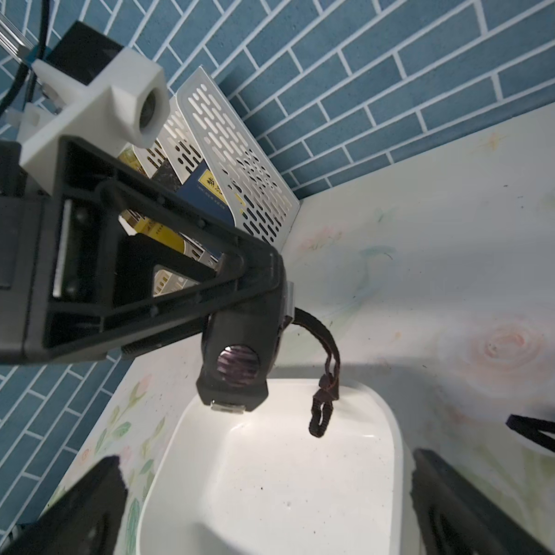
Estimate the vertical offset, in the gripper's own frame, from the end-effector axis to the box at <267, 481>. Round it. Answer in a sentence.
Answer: The up/down move of the end effector in its own frame that lines it up with the box at <267, 481> is 21 cm down.
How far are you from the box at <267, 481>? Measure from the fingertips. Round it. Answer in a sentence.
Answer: The separation between the fingertips and the box at <267, 481> measures 25 cm.
